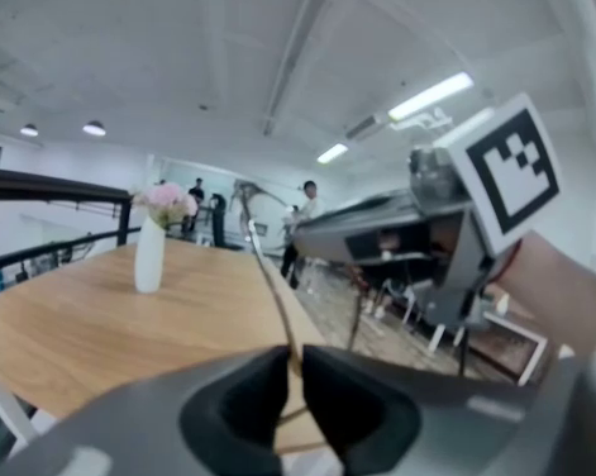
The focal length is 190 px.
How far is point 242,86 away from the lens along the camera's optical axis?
122.42 inches

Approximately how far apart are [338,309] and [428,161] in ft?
9.314

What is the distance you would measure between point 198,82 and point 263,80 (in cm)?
131.6

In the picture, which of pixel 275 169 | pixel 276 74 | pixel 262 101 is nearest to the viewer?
pixel 276 74

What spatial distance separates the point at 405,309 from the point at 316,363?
368.1 cm

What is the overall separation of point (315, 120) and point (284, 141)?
1.486m

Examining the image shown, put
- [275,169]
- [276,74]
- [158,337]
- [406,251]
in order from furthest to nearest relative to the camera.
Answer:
1. [275,169]
2. [276,74]
3. [158,337]
4. [406,251]

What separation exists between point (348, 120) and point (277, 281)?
4.010 meters

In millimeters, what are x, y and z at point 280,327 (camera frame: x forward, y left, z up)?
(458, 45, -230)

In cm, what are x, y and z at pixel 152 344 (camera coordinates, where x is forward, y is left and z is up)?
(25.7, 25.9, -18.7)

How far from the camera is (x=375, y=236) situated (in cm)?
11.8

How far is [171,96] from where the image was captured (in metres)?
3.359

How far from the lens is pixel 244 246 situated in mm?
2314

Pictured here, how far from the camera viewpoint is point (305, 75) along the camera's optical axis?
2469 millimetres

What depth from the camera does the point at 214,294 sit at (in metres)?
0.539

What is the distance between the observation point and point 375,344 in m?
1.838

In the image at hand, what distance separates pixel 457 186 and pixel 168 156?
578.3 centimetres

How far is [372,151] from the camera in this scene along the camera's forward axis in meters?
4.196

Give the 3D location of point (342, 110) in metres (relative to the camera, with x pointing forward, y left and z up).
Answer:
(3.342, -0.870, 2.506)

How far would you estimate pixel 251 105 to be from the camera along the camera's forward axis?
374.5cm

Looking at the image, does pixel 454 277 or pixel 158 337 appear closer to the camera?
pixel 454 277

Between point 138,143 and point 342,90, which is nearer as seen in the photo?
point 342,90
